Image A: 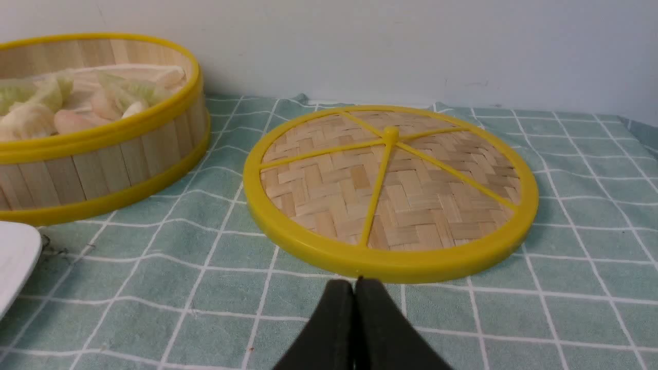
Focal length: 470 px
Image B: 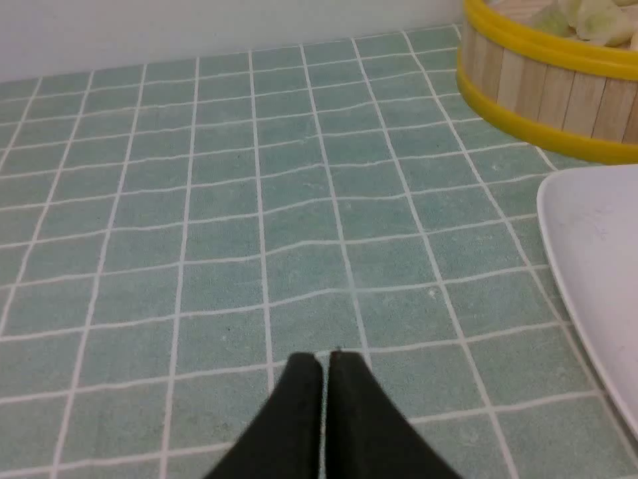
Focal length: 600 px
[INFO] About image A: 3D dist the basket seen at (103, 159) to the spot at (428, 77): 34.5 cm.
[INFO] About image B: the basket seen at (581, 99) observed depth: 37.2 cm.
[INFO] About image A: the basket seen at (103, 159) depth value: 35.5 cm.
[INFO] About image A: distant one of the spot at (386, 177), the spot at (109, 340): The spot at (386, 177).
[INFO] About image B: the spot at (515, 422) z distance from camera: 25.4 cm.
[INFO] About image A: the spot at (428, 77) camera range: 52.7 cm.
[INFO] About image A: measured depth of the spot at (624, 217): 37.9 cm.
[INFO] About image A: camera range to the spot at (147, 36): 50.9 cm.
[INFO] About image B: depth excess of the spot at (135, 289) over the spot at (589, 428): 8.4 cm.
